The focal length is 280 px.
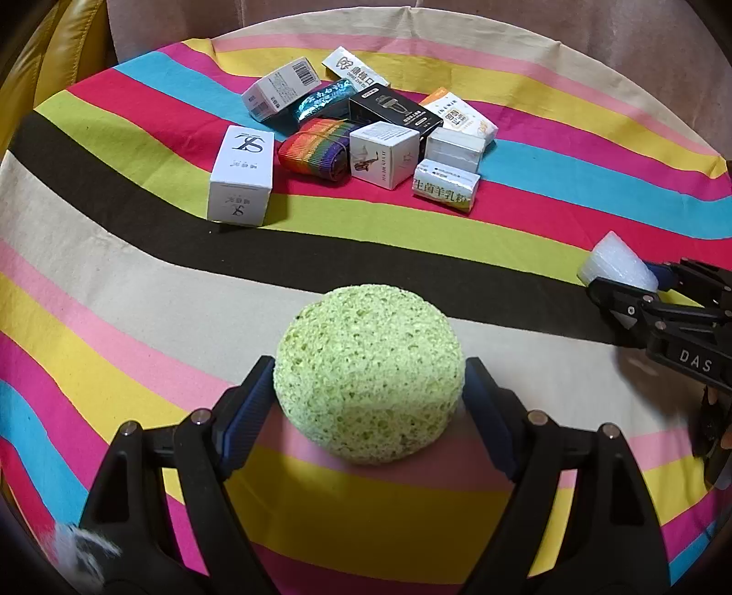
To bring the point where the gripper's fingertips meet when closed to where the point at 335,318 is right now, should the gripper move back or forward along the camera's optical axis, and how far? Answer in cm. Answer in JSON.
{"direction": "back", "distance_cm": 2.7}

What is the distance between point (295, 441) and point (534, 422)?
3.49 inches

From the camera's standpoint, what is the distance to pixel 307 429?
0.092 meters

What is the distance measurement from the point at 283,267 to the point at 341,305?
62 millimetres

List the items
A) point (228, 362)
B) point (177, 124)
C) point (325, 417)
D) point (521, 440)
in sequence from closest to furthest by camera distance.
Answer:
point (521, 440) → point (325, 417) → point (228, 362) → point (177, 124)

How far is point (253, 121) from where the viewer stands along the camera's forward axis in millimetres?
230

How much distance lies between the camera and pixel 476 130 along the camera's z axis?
219mm

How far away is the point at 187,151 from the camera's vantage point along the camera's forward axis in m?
0.185

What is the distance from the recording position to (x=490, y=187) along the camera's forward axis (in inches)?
7.87

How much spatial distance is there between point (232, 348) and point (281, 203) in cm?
10.9

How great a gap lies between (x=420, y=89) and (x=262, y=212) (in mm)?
225

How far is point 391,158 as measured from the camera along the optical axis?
0.181 metres

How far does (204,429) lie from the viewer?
0.218 feet

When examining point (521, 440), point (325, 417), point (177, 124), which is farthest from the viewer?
point (177, 124)

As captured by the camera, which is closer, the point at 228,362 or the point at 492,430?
the point at 492,430

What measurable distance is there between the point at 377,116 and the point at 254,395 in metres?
0.227

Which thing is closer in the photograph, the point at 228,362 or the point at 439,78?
the point at 228,362

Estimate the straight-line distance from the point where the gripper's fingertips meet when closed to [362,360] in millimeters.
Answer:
40

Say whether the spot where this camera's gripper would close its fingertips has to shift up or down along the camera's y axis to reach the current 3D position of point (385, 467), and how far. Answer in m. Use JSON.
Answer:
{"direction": "down", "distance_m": 0.035}

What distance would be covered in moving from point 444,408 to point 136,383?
15.7 centimetres

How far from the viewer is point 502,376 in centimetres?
11.7

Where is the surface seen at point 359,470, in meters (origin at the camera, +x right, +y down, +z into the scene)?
(-0.004, 0.070, 0.095)

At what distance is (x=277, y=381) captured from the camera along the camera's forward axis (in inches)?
3.98

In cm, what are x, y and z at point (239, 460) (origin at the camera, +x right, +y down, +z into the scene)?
(-4.0, 5.2, 6.9)

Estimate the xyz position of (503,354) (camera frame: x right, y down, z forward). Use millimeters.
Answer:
(65, 30, 123)

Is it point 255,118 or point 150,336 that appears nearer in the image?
point 150,336

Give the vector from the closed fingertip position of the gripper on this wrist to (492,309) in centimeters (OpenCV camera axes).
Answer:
(6.4, -2.6, 0.5)
